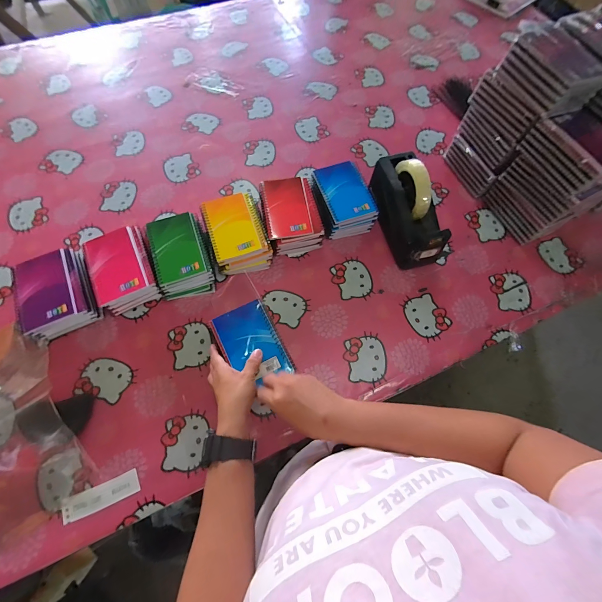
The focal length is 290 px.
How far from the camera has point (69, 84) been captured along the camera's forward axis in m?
0.742

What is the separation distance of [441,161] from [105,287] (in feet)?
2.414

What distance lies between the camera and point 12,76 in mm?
742

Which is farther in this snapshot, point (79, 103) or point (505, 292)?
point (79, 103)

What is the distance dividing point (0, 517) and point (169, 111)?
833 mm

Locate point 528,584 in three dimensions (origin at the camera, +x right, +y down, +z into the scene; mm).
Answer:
(118, 147, 150)

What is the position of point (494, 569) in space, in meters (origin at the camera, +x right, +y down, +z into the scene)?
(0.108, 0.149, 0.161)

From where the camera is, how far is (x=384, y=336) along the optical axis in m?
0.519

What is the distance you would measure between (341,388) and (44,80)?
1048 millimetres

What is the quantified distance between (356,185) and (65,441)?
0.646 m

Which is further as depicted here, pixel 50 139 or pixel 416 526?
pixel 50 139

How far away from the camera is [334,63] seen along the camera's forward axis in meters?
0.793

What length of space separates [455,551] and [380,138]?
760 millimetres

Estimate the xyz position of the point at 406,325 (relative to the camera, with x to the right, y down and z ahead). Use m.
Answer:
(0.194, 0.045, 0.532)

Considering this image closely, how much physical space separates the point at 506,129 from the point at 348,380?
54.6 centimetres

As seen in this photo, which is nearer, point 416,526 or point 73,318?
point 416,526

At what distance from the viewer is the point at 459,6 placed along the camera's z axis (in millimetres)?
918

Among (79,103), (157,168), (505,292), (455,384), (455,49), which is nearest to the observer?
(505,292)

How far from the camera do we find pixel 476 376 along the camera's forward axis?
4.638 feet

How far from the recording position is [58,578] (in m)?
0.692

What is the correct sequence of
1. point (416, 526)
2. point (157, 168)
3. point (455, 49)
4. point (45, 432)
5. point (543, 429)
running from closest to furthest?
point (416, 526) < point (543, 429) < point (45, 432) < point (157, 168) < point (455, 49)

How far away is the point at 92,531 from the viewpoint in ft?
1.335

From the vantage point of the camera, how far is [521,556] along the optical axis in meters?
0.163
